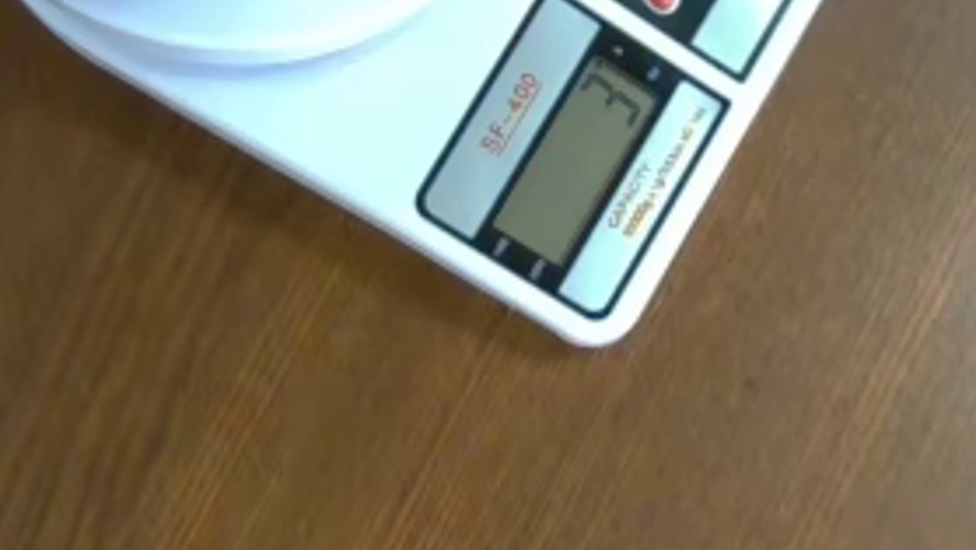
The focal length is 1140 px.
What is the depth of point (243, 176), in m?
0.30
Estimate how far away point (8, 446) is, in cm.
28.8
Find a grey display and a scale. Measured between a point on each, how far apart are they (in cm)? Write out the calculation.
Grey display: pixel (603, 117), depth ≈ 28.7 cm
Scale: pixel (488, 22), depth ≈ 28.2 cm
Gap across the image ≈ 3.6 cm
Depth gap = 28.7 - 28.2 = 0.5 cm
Straight-line distance = sqrt(gap across the image^2 + depth gap^2) = sqrt(3.6^2 + 0.5^2) = 3.6 cm
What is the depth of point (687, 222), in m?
0.29
